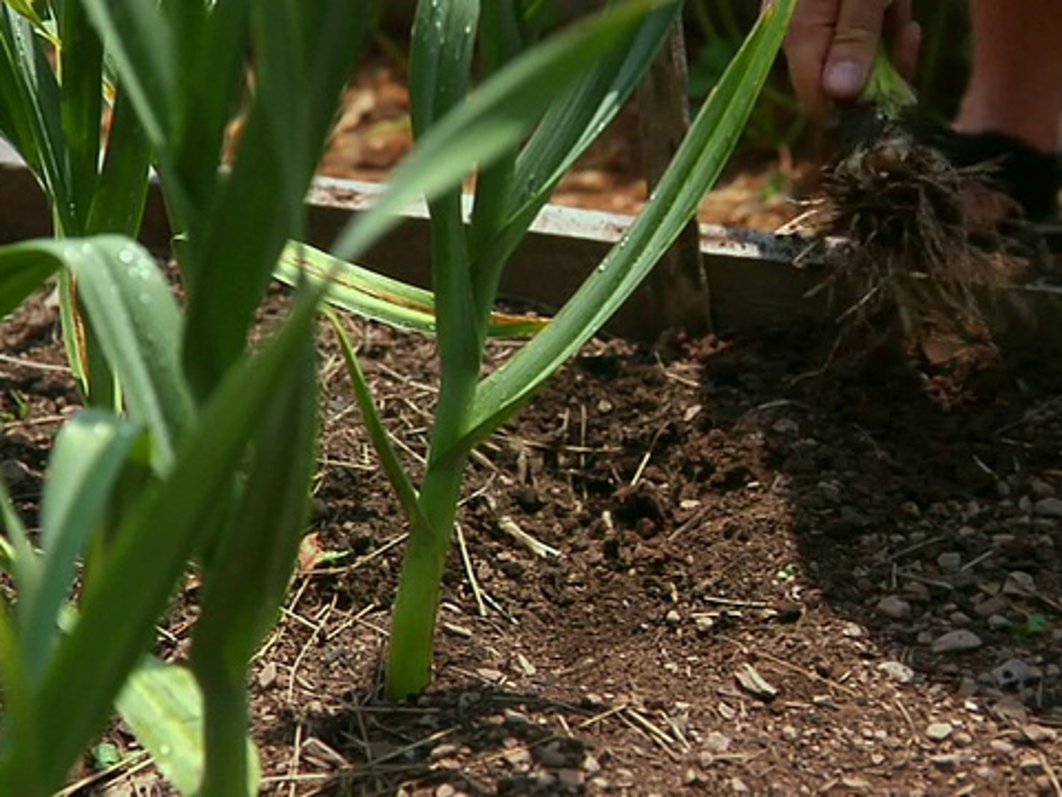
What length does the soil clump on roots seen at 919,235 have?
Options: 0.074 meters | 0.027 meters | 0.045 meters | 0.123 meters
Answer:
0.123 meters
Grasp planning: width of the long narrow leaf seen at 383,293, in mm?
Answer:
18 millimeters
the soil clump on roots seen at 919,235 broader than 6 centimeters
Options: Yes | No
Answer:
Yes
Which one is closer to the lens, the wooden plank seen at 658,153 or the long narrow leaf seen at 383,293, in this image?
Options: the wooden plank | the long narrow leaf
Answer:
the long narrow leaf
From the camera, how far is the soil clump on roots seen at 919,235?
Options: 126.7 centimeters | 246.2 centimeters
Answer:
126.7 centimeters
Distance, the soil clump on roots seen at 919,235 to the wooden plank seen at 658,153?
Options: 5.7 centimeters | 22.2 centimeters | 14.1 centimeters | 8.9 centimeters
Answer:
14.1 centimeters
